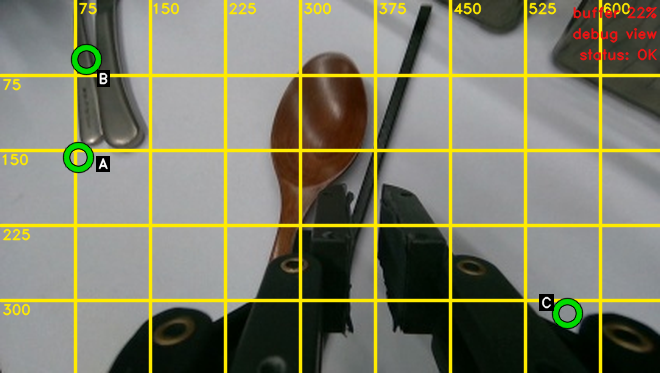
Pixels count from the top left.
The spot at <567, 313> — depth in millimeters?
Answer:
114 millimetres from the camera.
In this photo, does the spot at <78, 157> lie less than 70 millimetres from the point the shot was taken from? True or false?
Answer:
false
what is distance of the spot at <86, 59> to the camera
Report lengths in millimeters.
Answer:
Close to 200 millimetres.
